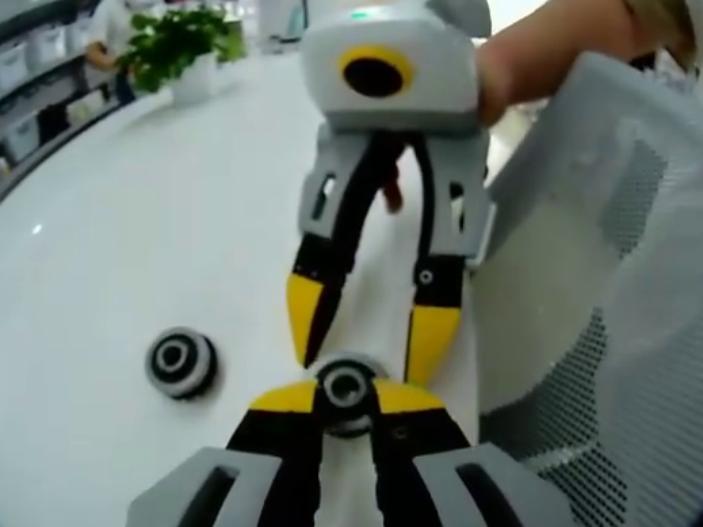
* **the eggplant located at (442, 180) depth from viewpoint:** not in view
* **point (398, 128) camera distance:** 13 cm
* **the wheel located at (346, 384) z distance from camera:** 13 cm
